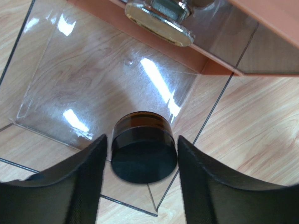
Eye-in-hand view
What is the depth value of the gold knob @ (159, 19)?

0.098 m

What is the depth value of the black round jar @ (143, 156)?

0.127 m

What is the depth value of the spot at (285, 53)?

0.098 m

